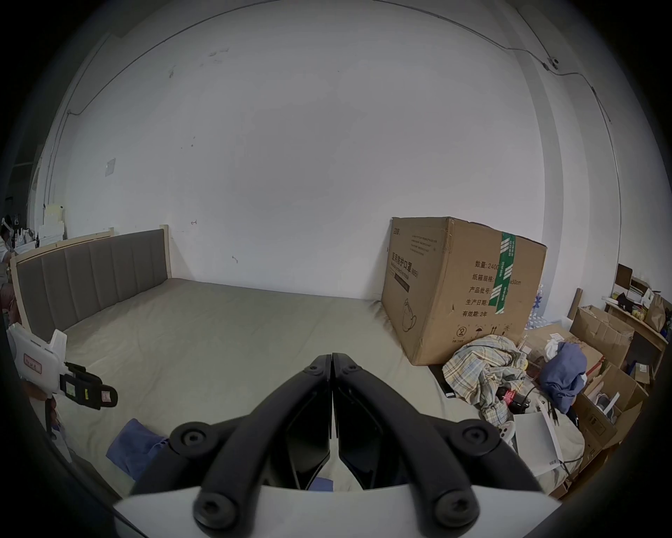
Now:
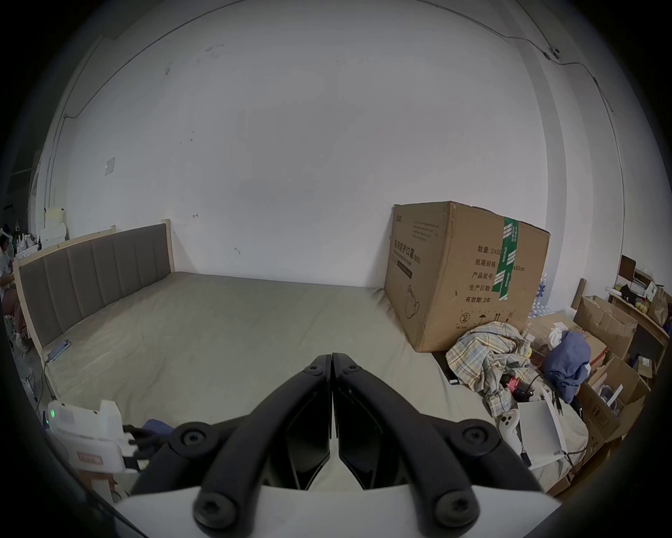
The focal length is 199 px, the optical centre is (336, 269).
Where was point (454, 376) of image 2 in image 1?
[450, 389]
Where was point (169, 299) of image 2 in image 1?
[166, 307]
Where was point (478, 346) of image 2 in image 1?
[475, 359]
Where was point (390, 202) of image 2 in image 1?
[388, 215]
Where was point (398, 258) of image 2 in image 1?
[396, 271]
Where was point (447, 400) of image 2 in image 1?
[444, 412]
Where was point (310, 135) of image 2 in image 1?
[310, 145]
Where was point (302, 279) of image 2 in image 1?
[299, 290]
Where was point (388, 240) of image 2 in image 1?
[385, 253]
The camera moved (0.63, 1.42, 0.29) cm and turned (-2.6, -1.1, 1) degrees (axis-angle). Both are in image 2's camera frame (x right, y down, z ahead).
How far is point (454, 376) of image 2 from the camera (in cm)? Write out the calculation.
Same point in image 1: (450, 389)
Lens distortion: too large to triangulate
Depth by eye: about 47.1 cm
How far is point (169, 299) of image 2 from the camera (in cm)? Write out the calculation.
Same point in image 1: (166, 307)
Lens distortion: too large to triangulate
Depth by eye: about 75.7 cm
